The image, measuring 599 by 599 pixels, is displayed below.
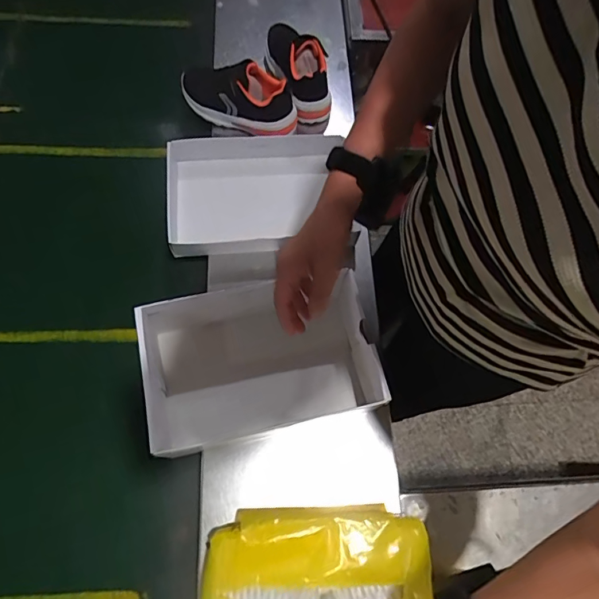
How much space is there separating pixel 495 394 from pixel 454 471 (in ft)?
2.02

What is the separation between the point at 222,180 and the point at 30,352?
41.5 cm

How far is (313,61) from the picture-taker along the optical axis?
2.612ft

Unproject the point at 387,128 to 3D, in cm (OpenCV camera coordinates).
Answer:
(8.7, -16.9, 43.8)

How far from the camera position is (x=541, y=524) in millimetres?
607

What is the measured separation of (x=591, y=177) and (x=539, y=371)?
0.30 meters

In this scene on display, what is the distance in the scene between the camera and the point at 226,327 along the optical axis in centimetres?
67.5

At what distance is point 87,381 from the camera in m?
0.73

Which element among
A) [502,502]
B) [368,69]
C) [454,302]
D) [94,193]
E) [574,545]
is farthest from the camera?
[368,69]

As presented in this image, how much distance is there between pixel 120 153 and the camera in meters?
0.81

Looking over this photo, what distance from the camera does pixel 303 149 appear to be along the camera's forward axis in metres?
0.78

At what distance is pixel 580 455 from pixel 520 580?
1267mm

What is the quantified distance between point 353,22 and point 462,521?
36.91 inches

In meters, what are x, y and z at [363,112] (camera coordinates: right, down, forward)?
(0.063, -0.183, 0.436)

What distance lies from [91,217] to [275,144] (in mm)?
394

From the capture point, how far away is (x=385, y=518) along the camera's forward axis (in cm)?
55.0

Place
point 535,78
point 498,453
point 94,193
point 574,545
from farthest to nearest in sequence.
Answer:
point 498,453, point 94,193, point 574,545, point 535,78

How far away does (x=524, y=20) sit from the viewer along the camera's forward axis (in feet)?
0.84

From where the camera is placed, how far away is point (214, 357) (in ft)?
2.16

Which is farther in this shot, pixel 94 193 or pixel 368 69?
pixel 368 69

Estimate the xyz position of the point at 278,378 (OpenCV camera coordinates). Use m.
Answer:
(-0.031, 0.118, 0.658)

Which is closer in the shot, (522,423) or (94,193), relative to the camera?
(94,193)

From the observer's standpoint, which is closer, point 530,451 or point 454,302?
point 454,302
